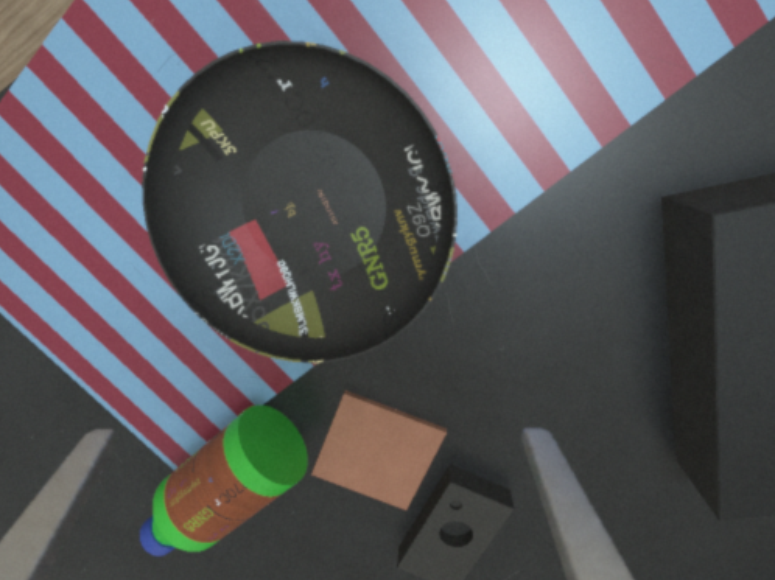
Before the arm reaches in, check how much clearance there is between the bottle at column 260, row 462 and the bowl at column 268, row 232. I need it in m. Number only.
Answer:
0.06
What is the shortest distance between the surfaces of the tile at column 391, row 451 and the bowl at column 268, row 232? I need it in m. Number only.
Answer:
0.06
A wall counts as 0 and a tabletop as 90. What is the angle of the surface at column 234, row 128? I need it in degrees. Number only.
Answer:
56
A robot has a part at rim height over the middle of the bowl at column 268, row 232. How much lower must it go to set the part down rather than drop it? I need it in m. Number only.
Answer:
0.04
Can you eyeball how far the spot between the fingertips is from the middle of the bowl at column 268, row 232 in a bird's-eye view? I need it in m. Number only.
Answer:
0.05
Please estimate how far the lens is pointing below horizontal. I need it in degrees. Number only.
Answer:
70
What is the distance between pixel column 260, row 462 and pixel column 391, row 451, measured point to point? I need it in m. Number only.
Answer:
0.10
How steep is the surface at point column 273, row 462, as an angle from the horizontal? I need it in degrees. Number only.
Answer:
90
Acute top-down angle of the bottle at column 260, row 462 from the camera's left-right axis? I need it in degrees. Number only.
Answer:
43
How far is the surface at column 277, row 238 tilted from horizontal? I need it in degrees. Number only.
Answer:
0
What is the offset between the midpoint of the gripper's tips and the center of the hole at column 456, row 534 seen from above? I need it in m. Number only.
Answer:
0.23
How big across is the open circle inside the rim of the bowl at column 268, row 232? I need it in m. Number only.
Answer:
0.17
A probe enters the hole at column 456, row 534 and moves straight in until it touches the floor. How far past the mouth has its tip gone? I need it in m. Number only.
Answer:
0.01
